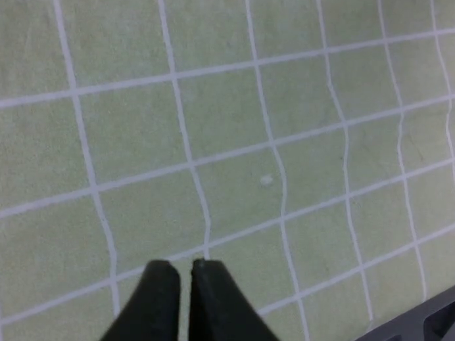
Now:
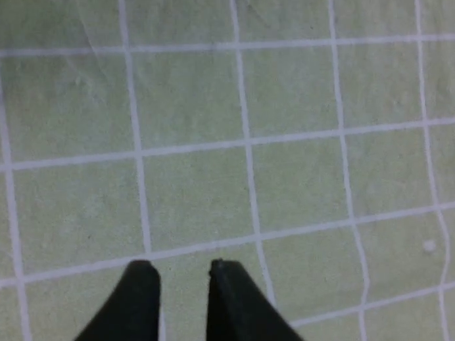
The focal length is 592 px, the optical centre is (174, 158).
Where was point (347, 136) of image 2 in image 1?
[179, 80]
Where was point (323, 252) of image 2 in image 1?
[164, 197]
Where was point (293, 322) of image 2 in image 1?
[138, 270]
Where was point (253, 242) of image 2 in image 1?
[90, 195]
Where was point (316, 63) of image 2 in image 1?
[141, 6]
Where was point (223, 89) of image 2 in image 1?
[41, 37]
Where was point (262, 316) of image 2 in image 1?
on the gripper
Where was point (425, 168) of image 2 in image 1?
[259, 106]
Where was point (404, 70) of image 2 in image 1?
[232, 10]
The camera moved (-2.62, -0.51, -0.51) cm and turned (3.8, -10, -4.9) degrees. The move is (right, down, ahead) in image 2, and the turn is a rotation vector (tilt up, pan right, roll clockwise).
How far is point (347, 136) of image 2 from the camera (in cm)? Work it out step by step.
Same point in image 1: (179, 80)
Lens distortion: small
Without the rotation = (179, 80) rotated by (-3.8, 10, 4.9) degrees = (288, 124)
Shift in x = 288 - 347 = -59 px
Pixels from centre = 288 - 174 = 114 px
Depth = (focal length * move right - pixels from centre * move ahead) / shift = (592 * (-2.62) - 114 * (-0.51)) / (-59) = (-1551.04 - (-58.14)) / (-59) = -1492.9 / (-59) = 25.3 cm
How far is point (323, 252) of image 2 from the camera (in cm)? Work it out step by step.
Same point in image 1: (164, 197)
Lens distortion: small
Without the rotation = (164, 197) rotated by (-3.8, 10, 4.9) degrees = (263, 241)
Shift in x = 263 - 323 = -60 px
Pixels from centre = 263 - 174 = 89 px
Depth = (focal length * move right - pixels from centre * move ahead) / shift = (592 * (-2.62) - 89 * (-0.51)) / (-60) = (-1551.04 - (-45.39)) / (-60) = -1505.65 / (-60) = 25.1 cm
